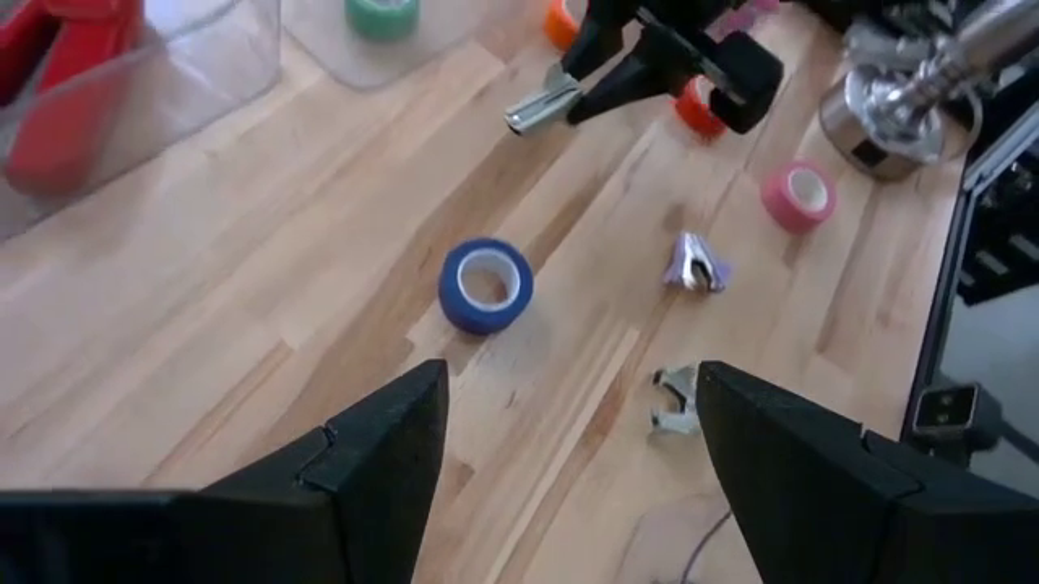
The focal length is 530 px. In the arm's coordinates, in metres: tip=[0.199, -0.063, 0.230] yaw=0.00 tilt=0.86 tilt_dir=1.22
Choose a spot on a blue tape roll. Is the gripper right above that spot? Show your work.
Blue tape roll: at (489, 253)
Going straight down, the gripper lands at: (395, 486)
Gap right in the picture ≈ 0.042 m
Gap up in the picture ≈ 0.146 m
Picture right, in the arm's axes = (cos(yaw), sin(yaw)) = (cos(0.00), sin(0.00)) = (1.000, 0.000)
Picture up, in the arm's axes = (-sin(yaw), cos(yaw)) = (0.000, 1.000)
Move = gap right × picture right + gap up × picture up = 0.042 × (1.000, 0.000) + 0.146 × (0.000, 1.000) = (0.042, 0.146) m
New position = tip + move = (0.199, -0.063) + (0.042, 0.146) = (0.241, 0.083) m
Length of the move = √(0.042² + 0.146²) = 0.152 m
Lined up (within 0.02 m)? 0.152 ≥ 0.02, so no
